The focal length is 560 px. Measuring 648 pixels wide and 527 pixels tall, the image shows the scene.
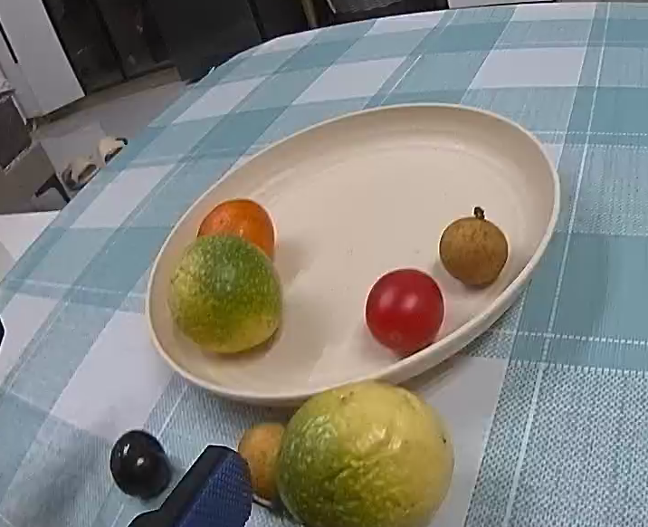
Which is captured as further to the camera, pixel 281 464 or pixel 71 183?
pixel 71 183

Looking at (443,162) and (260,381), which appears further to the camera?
(443,162)

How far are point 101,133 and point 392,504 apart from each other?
280.5cm

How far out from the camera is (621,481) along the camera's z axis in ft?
0.489

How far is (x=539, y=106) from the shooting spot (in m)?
0.340

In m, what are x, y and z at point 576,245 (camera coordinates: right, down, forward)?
(0.115, -0.009, 0.234)

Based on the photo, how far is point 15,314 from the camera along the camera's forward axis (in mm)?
394

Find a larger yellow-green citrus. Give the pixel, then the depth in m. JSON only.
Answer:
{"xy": [365, 462], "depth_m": 0.142}

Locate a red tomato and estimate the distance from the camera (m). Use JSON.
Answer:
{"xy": [404, 310], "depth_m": 0.205}

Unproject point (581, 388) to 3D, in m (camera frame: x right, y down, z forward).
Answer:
(0.091, 0.045, 0.180)

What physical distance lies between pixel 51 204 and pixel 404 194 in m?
1.822

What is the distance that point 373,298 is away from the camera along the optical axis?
8.39 inches

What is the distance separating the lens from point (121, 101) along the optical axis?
2865mm

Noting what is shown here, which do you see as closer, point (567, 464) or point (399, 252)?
point (567, 464)

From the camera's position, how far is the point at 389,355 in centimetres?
22.3

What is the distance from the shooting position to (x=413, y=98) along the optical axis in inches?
16.03

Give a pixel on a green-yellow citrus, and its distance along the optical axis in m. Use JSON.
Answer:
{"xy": [225, 294], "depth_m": 0.229}

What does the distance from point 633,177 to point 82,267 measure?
14.88 inches

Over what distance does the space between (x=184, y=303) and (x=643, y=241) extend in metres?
0.205

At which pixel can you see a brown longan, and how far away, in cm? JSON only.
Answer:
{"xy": [472, 248], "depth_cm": 21.9}

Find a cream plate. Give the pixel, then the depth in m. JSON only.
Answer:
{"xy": [527, 155], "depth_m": 0.259}

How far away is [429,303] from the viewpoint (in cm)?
20.5

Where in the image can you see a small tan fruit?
(264, 459)
